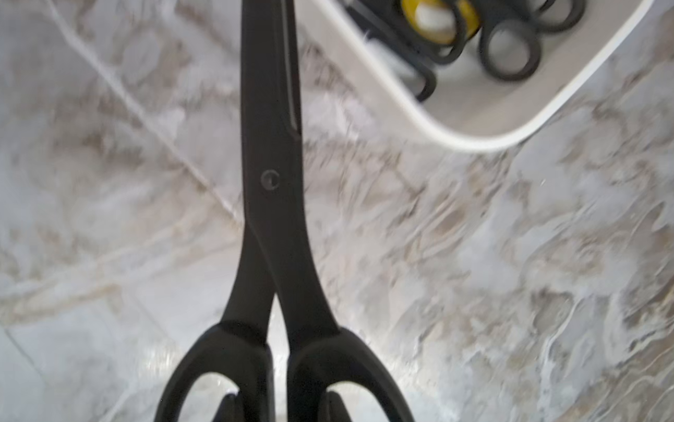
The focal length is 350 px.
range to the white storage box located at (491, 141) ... 18 centimetres
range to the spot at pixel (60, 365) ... 20 centimetres
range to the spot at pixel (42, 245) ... 19 centimetres
